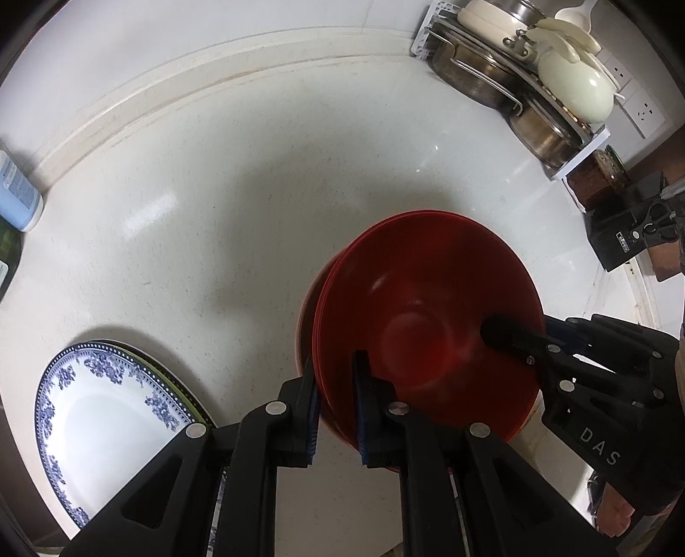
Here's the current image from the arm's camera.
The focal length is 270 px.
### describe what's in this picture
A black gripper marked DAS is at a red bowl over a white counter, with a stack of plates at lower left and metal pots on a rack at upper right.

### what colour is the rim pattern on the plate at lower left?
The pattern on the plate's rim is blue.

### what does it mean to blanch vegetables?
Boil briefly, then cool in ice water.

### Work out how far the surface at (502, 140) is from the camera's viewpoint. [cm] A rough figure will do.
approx. 35cm

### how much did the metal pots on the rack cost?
I can't tell what the pots cost from a photo.

